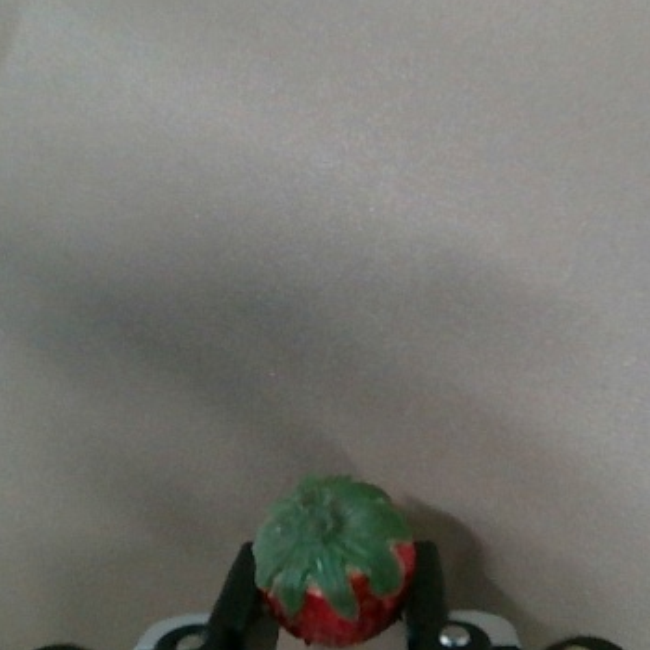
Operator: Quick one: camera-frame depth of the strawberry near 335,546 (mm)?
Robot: 137 mm
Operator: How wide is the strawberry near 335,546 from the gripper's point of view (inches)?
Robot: 1.2 in
